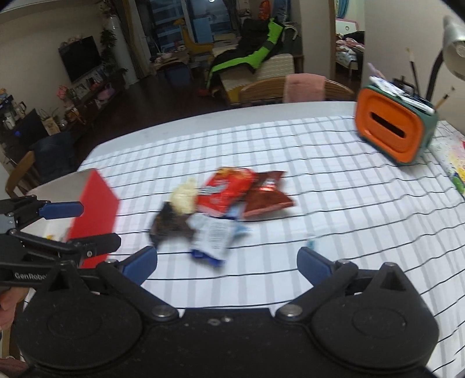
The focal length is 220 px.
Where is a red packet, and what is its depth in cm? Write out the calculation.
Location: (230, 184)
Opposite edges: (202, 212), (244, 168)
Size in the image = sqrt((244 - 202)^2 + (212 - 168)^2) = 61 px
Physical size: about 10.2 cm
Distance = focal length * physical size / size in the image = 220 * 10.2 / 61 = 36.8 cm
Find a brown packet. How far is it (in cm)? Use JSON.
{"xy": [264, 197], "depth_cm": 33.4}
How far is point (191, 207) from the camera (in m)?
0.350
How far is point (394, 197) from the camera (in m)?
0.329
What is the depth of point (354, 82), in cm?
242.8
